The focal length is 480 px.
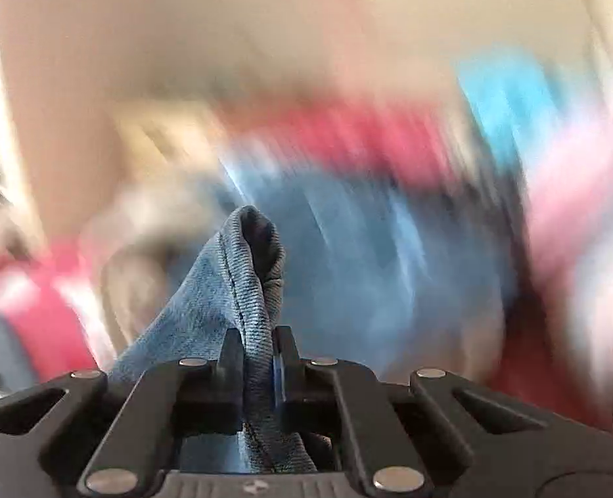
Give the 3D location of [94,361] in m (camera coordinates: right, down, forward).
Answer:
(-0.246, 0.135, 0.535)

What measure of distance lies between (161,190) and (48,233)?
133.9 cm

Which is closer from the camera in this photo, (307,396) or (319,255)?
(307,396)

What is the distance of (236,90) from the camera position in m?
1.496

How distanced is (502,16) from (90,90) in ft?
4.478

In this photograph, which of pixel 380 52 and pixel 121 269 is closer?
pixel 121 269

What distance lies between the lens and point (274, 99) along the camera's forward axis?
1.438 m

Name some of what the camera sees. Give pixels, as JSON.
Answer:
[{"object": "stitched hem", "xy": [244, 257]}]

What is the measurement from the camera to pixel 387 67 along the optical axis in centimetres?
117.7

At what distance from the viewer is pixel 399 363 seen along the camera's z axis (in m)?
0.322

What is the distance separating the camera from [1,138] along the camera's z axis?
4.691 feet

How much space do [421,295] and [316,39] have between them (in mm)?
1194

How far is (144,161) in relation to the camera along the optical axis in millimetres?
1545

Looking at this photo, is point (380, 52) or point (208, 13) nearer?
point (380, 52)

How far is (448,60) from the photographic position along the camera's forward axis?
106.7cm

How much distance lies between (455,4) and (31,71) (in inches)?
52.41

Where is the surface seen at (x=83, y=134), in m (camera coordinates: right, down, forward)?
(-0.787, -0.406, 1.600)

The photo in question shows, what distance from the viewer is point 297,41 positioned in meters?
1.378
